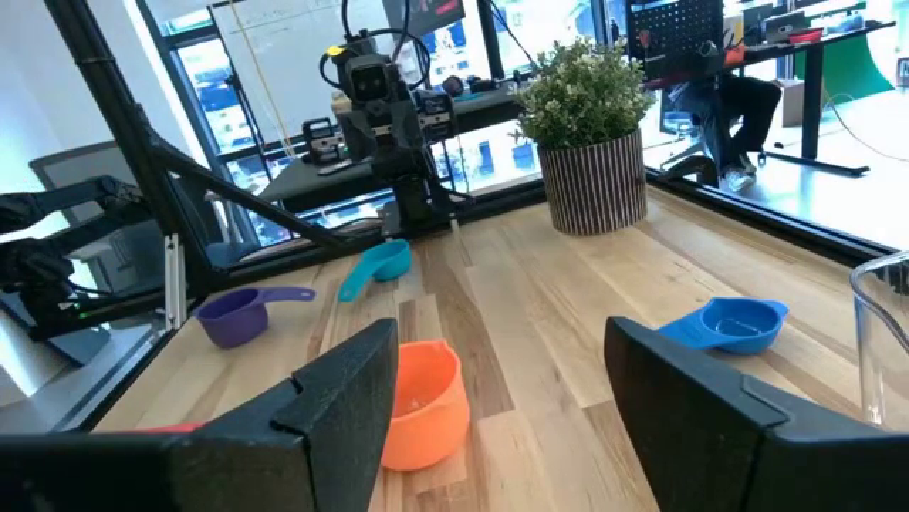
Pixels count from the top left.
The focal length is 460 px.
Taken left-right from the claw, the orange cup at (x=431, y=414) is located 3.1cm to the left.
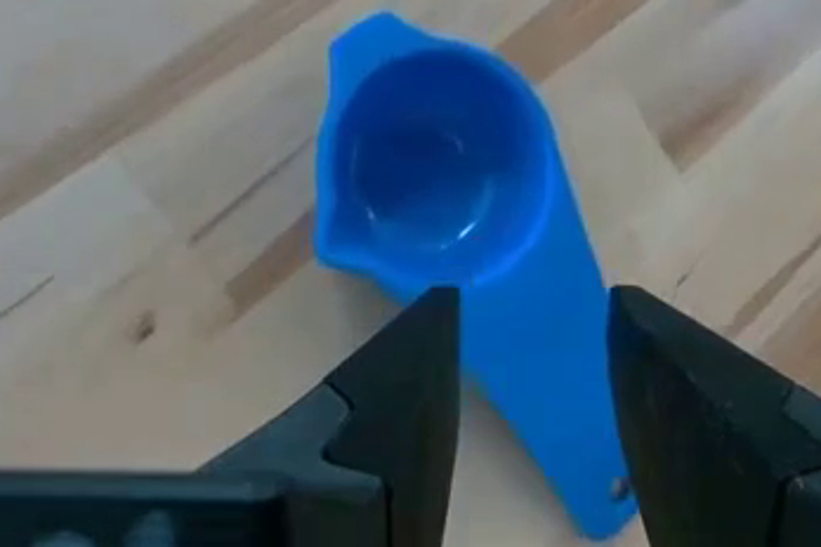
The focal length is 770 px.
Taken left-right from the claw, the blue cup is located 1.6cm to the left.
